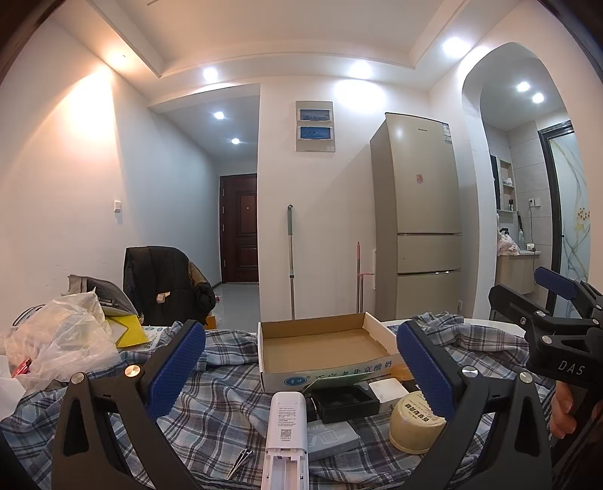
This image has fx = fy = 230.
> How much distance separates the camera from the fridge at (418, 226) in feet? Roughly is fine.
4
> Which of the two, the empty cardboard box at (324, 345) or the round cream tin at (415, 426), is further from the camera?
empty cardboard box
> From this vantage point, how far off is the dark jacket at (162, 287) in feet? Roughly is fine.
4
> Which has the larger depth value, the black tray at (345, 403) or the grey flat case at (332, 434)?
black tray
